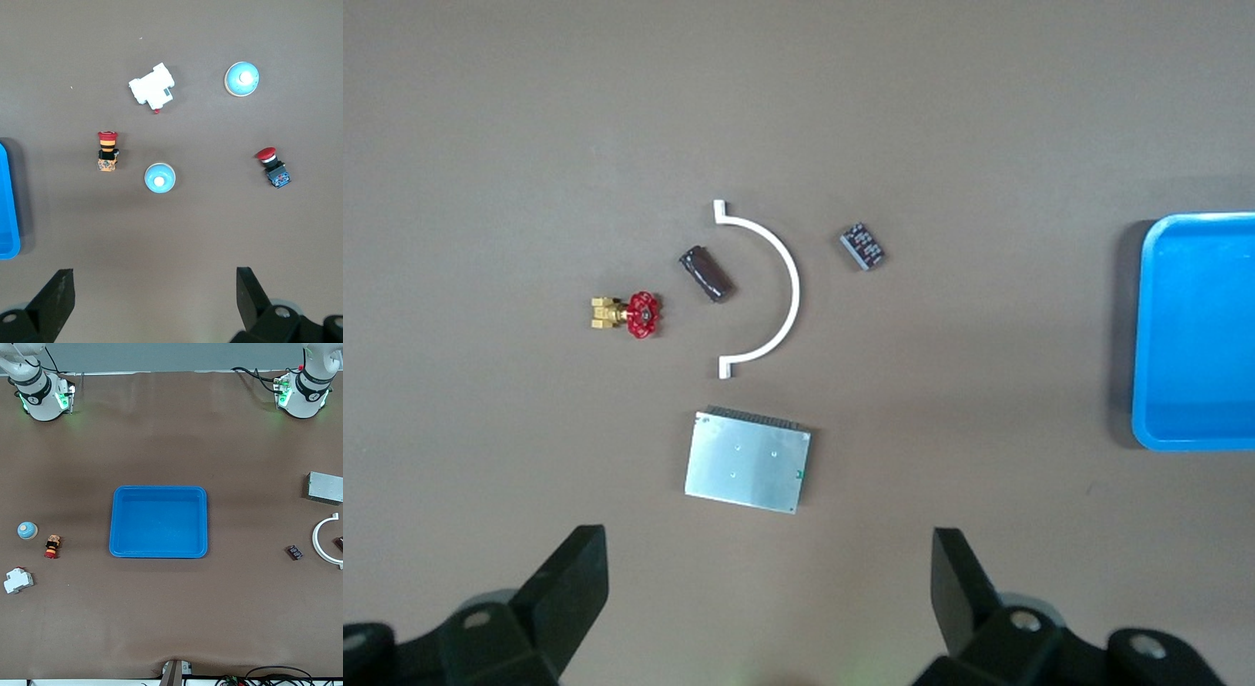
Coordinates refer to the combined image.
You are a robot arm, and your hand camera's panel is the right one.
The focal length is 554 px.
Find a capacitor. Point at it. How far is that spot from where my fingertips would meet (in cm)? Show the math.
Where the fingertips would meet: pixel (768, 558), depth ≈ 16.4 cm
Capacitor: pixel (706, 274), depth ≈ 60.8 cm
Ahead = object depth − fingertip depth = 60.8 − 16.4 = 44.4 cm
Right of the fingertips ≈ -9.7 cm
Down from the fingertips ≈ -14.3 cm
Total distance = √(ahead² + right² + down²) = √(44.4² + (-9.7)² + (-14.3)²) = 47.6 cm
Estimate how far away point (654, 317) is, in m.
0.626
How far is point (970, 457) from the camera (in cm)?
66.0
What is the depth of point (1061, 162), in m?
0.609
